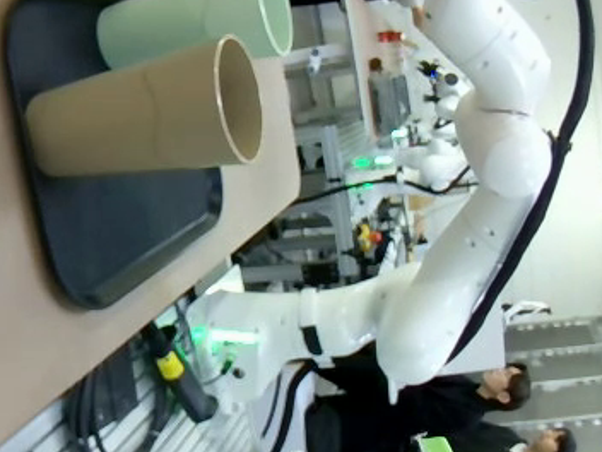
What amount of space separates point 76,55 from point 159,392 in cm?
52.5

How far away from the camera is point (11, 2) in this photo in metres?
0.404

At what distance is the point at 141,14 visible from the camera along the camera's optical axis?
495 mm

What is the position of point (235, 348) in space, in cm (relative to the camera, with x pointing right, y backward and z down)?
(-10.2, -97.5, 19.4)

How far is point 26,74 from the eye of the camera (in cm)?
41.8

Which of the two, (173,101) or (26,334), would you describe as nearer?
(173,101)

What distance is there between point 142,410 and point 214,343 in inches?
7.78

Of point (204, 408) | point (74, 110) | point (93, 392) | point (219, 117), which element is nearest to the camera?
point (219, 117)

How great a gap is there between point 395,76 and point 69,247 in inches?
92.47

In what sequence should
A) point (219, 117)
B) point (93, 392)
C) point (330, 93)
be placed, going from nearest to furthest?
point (219, 117), point (93, 392), point (330, 93)

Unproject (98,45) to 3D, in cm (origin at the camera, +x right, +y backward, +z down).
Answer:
(-17.5, -51.4, -16.1)

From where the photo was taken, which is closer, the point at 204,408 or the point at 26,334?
the point at 26,334

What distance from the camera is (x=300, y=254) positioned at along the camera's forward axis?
107.79 inches

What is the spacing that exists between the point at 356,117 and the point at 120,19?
7.758 feet

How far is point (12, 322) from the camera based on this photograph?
388 mm

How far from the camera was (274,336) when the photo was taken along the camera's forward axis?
0.978 m

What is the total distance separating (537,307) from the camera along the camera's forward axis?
3302mm

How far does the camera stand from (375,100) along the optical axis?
245.3cm

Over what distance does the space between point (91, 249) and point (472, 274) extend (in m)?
0.534

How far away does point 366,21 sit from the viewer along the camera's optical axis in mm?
2479

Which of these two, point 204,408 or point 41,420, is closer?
point 41,420

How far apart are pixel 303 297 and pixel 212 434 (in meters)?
0.279

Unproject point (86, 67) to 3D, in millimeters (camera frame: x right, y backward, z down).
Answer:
(-179, -496, -136)
